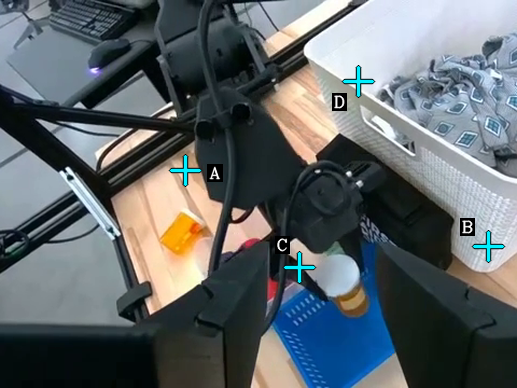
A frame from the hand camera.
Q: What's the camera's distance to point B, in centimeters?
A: 32.6
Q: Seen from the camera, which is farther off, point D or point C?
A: point D
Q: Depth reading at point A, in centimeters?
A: 71.8
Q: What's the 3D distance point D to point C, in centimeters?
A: 29.0
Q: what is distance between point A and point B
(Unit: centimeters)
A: 55.2
